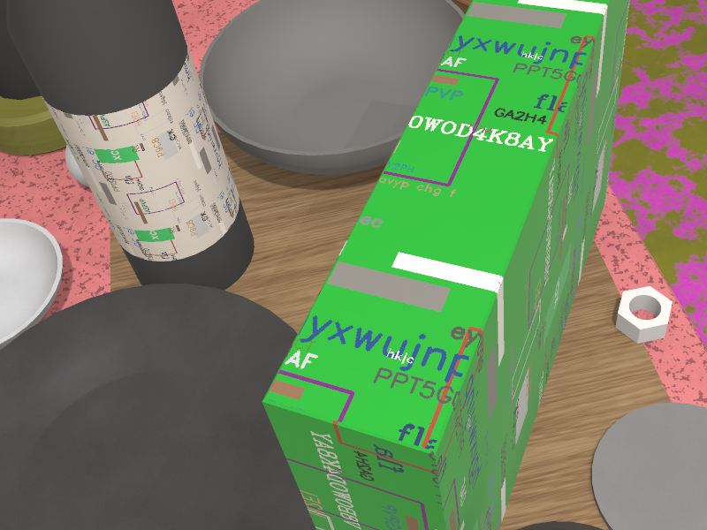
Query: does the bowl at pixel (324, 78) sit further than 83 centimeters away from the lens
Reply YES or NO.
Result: NO
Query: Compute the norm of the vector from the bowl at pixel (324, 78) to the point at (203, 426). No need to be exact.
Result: 28 centimeters
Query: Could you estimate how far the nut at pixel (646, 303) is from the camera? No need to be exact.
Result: 48 centimeters
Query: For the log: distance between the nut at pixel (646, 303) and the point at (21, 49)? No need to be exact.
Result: 34 centimeters
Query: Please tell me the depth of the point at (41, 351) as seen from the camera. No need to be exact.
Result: 51 centimeters
